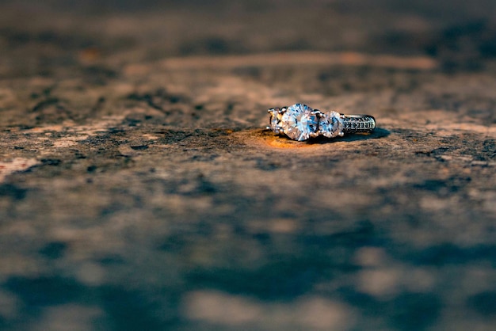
Work out how far the engagement ring at pixel (316, 123) is from the sparkling gemstone at pixel (299, 122). Use centimeters. Answer: About 0.3 cm
